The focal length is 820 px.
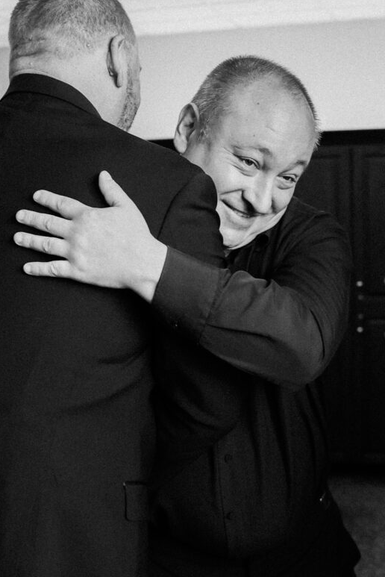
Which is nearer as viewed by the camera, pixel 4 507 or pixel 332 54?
pixel 4 507

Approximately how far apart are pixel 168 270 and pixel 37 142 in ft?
0.81

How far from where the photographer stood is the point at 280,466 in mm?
1356

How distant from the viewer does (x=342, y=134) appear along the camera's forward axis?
17.0ft

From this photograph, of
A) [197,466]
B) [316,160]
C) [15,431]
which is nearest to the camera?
[15,431]

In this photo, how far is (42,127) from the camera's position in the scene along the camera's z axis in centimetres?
111

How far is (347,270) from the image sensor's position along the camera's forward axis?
134 cm

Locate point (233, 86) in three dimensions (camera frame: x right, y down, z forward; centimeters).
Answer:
(7, -33, 133)

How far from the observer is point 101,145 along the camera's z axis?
1.08 meters

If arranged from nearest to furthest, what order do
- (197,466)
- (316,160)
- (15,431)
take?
1. (15,431)
2. (197,466)
3. (316,160)

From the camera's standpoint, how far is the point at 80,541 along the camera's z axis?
1055 mm

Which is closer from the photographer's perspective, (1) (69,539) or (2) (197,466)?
(1) (69,539)

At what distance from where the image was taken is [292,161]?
1.32 metres

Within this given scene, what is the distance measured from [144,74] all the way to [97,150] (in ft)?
18.4

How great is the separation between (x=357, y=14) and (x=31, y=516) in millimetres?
5537

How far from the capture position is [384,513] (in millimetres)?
4621

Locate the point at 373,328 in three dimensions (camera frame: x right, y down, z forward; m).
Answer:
(1.14, 0.25, 5.23)

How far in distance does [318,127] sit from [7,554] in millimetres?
858

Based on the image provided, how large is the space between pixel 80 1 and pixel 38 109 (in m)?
0.17

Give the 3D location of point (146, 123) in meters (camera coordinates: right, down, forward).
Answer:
(-0.36, -1.29, 6.45)

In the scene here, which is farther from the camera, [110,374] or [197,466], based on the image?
[197,466]

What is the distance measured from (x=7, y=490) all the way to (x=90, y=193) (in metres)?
0.39

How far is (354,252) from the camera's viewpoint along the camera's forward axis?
5246 millimetres
